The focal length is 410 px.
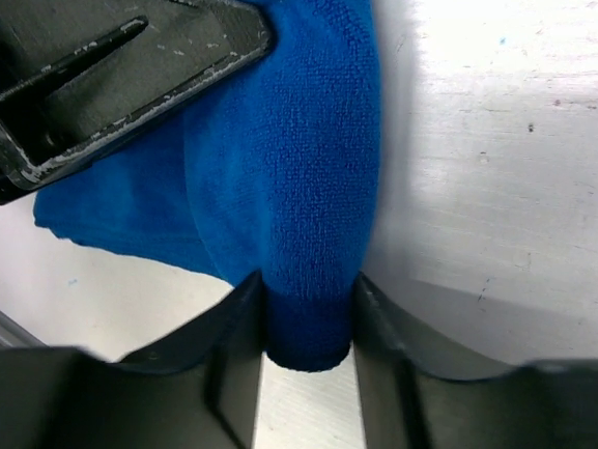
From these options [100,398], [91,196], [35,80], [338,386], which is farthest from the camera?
[91,196]

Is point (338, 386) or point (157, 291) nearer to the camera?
point (338, 386)

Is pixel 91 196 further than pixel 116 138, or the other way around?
pixel 91 196

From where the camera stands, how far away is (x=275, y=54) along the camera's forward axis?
12.3 centimetres

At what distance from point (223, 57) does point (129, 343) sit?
0.723ft

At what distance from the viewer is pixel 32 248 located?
1.112 ft

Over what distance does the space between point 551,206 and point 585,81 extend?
0.106ft

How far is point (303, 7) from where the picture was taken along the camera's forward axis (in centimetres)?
11.7

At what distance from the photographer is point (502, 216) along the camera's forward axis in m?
0.117

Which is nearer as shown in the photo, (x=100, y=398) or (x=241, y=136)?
(x=100, y=398)

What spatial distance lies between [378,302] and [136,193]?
4.97 inches

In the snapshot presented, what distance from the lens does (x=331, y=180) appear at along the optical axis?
0.399ft

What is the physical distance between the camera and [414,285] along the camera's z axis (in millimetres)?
138

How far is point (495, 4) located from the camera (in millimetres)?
106

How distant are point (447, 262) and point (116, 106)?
4.48 inches

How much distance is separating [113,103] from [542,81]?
121 millimetres

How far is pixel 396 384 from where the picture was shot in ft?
0.230

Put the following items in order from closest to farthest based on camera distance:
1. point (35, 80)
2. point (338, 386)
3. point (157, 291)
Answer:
point (35, 80) → point (338, 386) → point (157, 291)

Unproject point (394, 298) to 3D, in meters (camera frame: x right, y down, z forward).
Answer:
(0.034, 0.026, 0.145)

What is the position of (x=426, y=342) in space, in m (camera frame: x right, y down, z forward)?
(0.027, 0.025, 0.083)

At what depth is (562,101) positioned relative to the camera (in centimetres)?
10.2

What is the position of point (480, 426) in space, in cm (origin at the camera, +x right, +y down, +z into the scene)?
(2.0, 2.2, 4.3)
